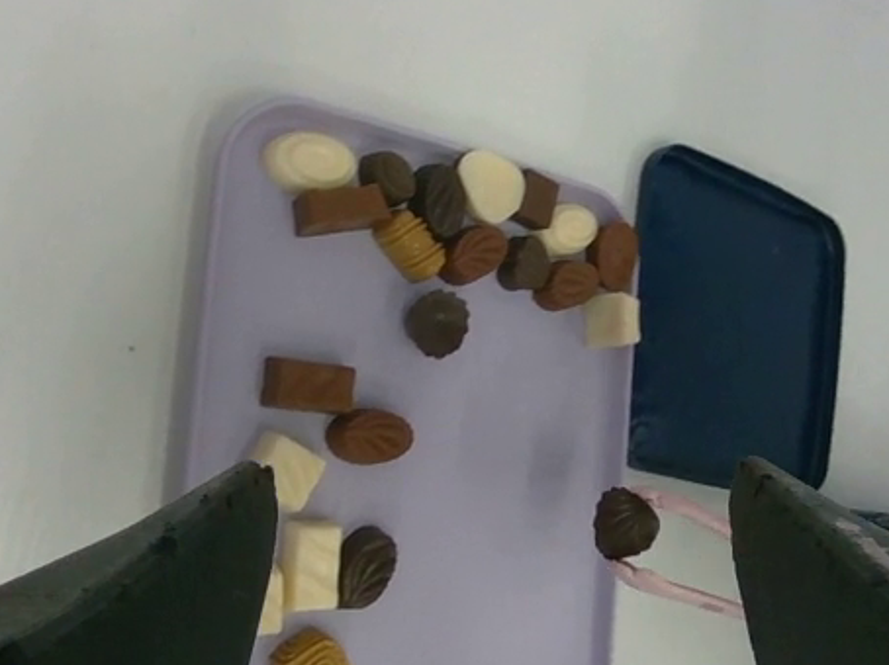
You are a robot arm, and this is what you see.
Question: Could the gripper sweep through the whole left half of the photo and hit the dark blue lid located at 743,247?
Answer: No

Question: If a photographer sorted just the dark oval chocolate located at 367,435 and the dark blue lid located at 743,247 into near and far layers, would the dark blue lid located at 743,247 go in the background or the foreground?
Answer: The background

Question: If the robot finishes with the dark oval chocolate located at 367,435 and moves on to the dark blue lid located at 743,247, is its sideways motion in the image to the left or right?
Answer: Right

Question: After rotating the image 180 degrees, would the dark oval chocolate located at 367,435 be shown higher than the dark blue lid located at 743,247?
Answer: Yes

